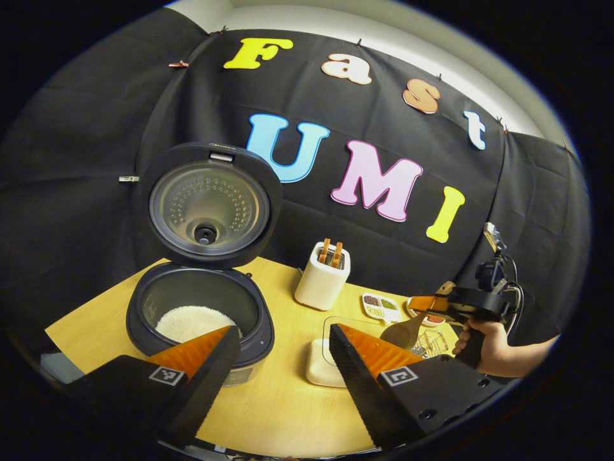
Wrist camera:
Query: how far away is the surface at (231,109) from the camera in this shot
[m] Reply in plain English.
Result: Roughly 0.70 m.
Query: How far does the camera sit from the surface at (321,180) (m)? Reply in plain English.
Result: 0.80 m, roughly.
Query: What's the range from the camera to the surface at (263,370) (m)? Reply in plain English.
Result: It's roughly 0.31 m from the lens.
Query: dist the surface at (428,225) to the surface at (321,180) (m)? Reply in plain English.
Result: Approximately 0.56 m.
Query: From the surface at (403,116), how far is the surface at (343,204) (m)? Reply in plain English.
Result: About 0.56 m, straight-line.
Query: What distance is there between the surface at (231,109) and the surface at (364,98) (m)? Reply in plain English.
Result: Around 0.58 m, point to point.
